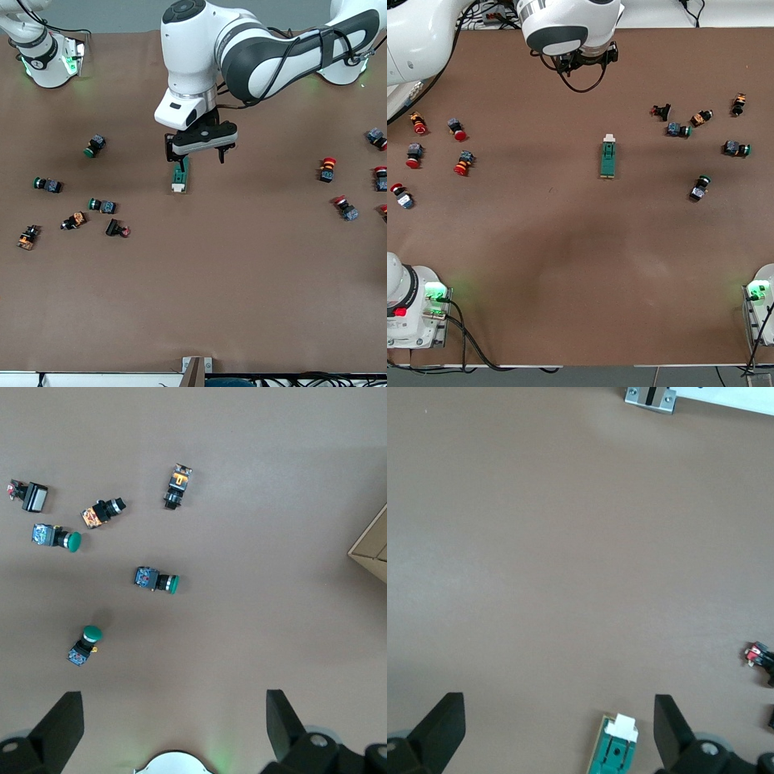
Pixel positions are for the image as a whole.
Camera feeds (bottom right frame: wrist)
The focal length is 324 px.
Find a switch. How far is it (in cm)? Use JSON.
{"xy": [614, 758], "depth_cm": 38.9}
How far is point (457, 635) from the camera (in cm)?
46.3
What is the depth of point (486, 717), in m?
0.442
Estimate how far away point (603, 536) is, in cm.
48.8
